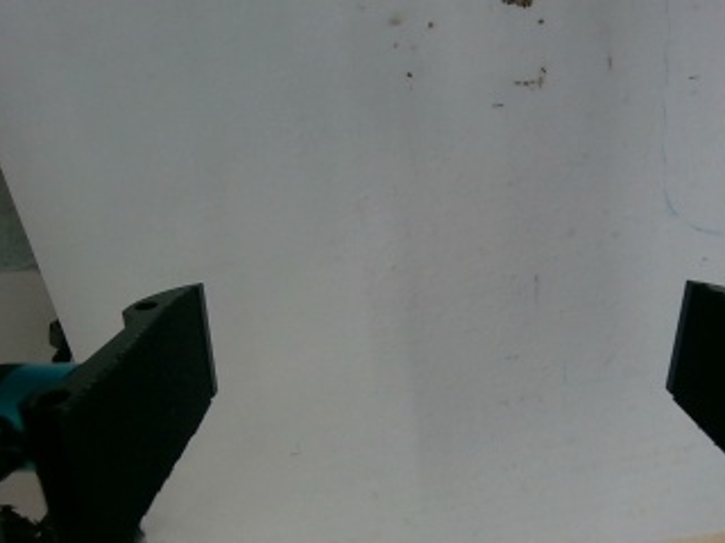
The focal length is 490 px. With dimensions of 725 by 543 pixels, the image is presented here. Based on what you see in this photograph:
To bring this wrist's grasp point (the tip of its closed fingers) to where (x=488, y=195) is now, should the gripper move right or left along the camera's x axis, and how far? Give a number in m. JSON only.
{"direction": "right", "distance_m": 0.044}

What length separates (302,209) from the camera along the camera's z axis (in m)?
0.23

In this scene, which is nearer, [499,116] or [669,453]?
[499,116]

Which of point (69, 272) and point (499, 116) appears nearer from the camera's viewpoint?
point (499, 116)

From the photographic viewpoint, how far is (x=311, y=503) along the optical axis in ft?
0.92

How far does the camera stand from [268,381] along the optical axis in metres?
0.26

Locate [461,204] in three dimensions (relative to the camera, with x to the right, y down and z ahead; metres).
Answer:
(0.046, -0.031, 0.227)

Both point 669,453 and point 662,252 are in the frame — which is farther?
point 669,453

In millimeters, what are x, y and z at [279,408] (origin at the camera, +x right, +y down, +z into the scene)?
(-43, 72, 261)

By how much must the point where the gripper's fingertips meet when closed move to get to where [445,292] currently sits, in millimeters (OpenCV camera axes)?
(26, 4, 128)

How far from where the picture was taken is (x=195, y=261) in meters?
0.24

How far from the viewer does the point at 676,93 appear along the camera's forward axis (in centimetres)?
21.1

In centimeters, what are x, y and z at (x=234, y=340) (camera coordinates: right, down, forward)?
(-6.4, 3.4, 24.9)

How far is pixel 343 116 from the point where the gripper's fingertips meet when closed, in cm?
13.0

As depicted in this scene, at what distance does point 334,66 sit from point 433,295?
0.373 feet

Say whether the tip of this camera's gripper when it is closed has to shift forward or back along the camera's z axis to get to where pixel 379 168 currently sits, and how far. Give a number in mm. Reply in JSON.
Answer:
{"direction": "forward", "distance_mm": 111}

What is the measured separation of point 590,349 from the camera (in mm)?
250

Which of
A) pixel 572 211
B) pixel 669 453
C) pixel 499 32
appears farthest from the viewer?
pixel 669 453

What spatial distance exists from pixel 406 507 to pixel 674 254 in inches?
7.82

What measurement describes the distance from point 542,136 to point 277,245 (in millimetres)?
131

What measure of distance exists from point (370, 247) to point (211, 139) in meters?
0.09

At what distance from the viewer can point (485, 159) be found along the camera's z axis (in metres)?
0.22

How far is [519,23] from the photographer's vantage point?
204 millimetres

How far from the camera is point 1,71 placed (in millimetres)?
214

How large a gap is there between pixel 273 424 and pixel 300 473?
0.115ft

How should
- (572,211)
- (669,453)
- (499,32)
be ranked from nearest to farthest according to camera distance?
(499,32), (572,211), (669,453)

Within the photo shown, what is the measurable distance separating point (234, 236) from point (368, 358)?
8.9 centimetres
